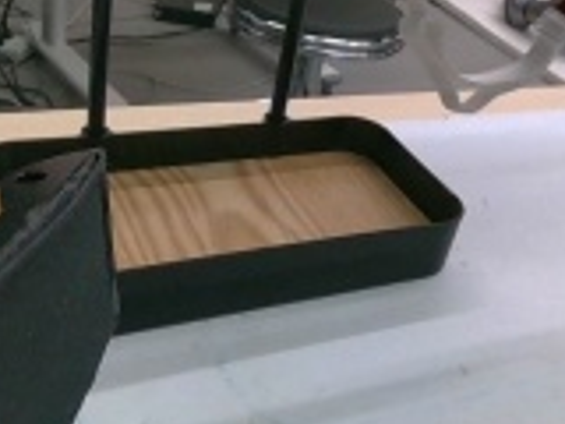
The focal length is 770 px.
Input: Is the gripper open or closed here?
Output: It isn't possible to tell, because the view doesn't clearly show both sides of the gripper.
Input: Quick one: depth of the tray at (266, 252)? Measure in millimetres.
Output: around 307 mm
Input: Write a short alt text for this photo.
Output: A black-rimmed tray with a wood-grain base sits on a pale work surface, with a dark object at the left edge.
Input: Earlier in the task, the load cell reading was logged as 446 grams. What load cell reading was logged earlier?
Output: 446 grams
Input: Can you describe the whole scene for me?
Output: A dark tray with rounded corners, a light wooden base and two upright black rods along its back rests on a whitish surface. A dark grey object covers part of it on the left, and a clear, curved plastic-looking item is at the upper right. Behind the table are a round dark seat with a shiny rim, some cables and a grey floor.
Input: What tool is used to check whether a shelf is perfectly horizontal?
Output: A spirit level
